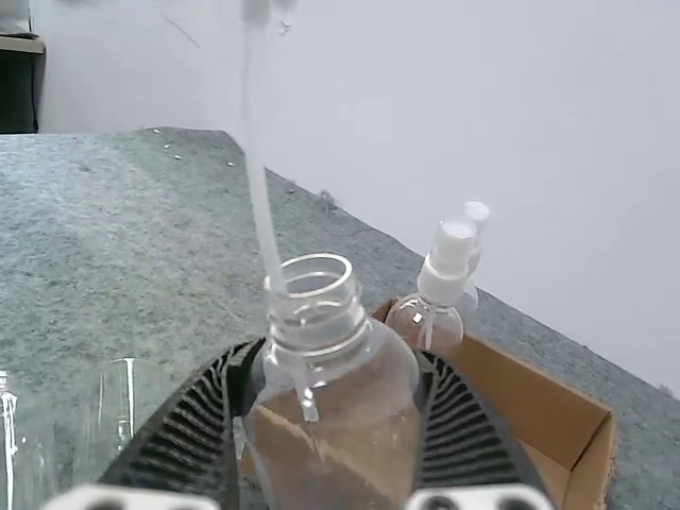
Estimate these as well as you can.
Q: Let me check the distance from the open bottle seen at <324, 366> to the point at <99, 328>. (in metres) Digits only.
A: 0.276
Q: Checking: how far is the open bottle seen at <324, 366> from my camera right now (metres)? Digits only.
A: 0.103
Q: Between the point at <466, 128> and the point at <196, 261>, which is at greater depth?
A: point at <466, 128>
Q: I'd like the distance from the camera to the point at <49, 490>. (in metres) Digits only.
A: 0.221
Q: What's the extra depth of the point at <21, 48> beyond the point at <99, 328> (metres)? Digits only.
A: 0.775
